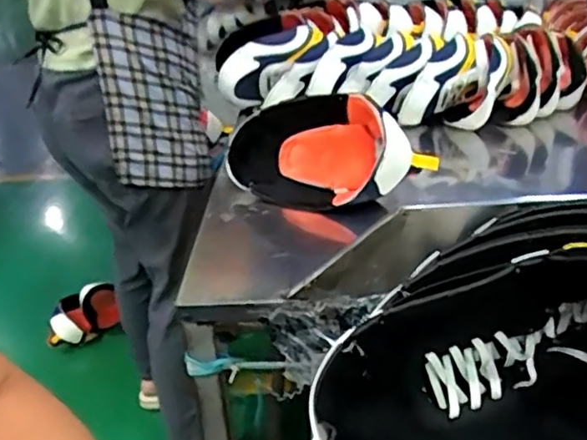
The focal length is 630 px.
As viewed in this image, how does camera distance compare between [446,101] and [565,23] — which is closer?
[446,101]

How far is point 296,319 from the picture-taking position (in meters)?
0.581

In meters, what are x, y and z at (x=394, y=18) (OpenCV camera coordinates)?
(0.220, -0.435, 1.371)

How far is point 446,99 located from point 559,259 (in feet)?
2.265

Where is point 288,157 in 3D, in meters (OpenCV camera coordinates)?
(-0.006, -0.081, 0.826)

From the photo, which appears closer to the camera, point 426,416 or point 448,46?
point 426,416

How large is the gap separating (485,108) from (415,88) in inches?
4.57

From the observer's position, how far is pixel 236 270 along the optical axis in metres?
0.888

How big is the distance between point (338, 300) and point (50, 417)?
299 mm

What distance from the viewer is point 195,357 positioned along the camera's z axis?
0.621 metres

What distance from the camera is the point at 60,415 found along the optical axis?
12.67 inches

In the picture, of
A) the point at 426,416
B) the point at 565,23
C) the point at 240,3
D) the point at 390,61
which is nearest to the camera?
the point at 426,416

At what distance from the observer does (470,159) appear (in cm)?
106.9

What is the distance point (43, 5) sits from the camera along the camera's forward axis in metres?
1.127

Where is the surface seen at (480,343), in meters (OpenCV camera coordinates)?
(0.129, 0.085, 0.424)

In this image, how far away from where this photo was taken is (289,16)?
51.78 inches

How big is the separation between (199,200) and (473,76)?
522mm

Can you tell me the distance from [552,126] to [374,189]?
0.527 m

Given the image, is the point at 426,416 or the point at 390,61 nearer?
the point at 426,416

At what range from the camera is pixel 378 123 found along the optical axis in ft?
2.471

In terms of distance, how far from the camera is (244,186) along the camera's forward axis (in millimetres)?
805

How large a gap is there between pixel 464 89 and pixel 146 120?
542 millimetres

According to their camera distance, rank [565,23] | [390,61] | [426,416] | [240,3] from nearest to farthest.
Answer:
[426,416] → [390,61] → [565,23] → [240,3]
